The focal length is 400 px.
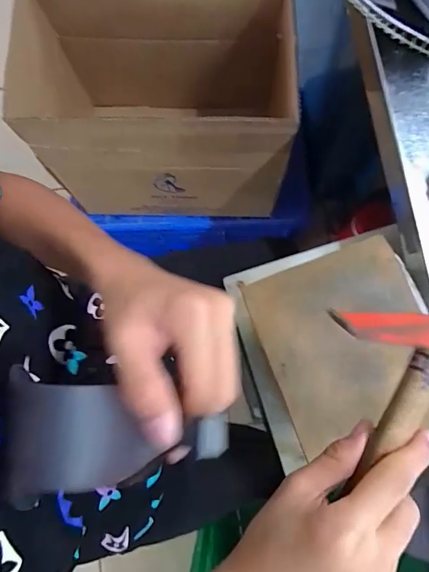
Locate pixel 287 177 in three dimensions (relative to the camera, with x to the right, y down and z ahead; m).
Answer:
(0.209, -0.308, 1.121)

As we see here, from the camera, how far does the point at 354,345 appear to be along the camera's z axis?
0.354 m

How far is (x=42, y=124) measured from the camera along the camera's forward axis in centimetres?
62.6

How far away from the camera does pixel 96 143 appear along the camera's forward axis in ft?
2.163

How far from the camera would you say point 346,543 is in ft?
0.652

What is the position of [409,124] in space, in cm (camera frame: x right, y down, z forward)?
(22.0, -18.2, 44.1)

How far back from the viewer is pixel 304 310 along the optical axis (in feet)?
1.192

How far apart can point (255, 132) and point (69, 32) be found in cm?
46.3

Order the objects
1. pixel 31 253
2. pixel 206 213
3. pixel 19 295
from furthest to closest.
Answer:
pixel 206 213 > pixel 31 253 > pixel 19 295

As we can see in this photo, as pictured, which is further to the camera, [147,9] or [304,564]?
[147,9]

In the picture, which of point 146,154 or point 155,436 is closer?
point 155,436

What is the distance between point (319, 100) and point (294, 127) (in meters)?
0.499

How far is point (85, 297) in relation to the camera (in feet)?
1.475

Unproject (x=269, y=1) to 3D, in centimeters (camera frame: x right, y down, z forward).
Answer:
(9.7, -49.5, 69.0)

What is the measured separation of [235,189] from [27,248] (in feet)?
1.670

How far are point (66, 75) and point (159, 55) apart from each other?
8.01 inches

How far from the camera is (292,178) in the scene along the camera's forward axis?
1.112m

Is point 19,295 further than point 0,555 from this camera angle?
Yes

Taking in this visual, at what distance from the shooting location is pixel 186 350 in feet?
0.693

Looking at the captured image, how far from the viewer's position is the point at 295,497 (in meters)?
0.236

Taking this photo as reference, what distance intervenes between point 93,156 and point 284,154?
327mm

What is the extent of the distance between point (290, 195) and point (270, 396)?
0.737 meters

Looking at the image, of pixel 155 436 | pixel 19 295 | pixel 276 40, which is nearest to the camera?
pixel 155 436
